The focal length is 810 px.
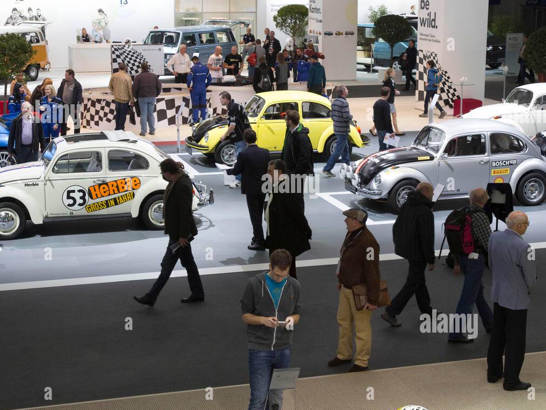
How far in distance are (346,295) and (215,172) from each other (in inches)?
377

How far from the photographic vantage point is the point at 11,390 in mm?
8055

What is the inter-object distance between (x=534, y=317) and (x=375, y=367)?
253 centimetres

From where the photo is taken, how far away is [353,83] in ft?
103

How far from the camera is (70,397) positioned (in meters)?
7.90

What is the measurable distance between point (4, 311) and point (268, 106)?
8.86 meters

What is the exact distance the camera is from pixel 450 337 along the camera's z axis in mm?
9207

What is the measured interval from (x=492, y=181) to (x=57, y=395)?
8.96 m

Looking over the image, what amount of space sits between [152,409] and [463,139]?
333 inches

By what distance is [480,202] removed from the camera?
29.1 ft

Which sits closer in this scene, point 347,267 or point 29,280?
point 347,267

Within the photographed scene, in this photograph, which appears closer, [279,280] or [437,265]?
[279,280]

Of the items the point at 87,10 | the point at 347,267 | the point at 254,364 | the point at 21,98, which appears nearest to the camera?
the point at 254,364

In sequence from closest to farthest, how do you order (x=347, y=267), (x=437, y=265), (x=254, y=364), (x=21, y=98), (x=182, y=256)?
1. (x=254, y=364)
2. (x=347, y=267)
3. (x=182, y=256)
4. (x=437, y=265)
5. (x=21, y=98)

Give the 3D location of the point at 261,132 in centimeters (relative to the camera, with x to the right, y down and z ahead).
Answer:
(-24, -156, 1763)

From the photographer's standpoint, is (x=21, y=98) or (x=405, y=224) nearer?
(x=405, y=224)

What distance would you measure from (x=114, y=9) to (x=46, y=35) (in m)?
3.13

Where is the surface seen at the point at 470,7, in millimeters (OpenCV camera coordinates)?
(5607, -5592, 22934)

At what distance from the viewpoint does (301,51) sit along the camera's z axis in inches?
1168

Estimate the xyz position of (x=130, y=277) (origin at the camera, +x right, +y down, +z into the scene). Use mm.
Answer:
(-1978, 1009, 11321)

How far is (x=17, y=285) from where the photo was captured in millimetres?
11008

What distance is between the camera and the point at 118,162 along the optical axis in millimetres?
12951

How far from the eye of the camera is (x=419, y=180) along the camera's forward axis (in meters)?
14.0
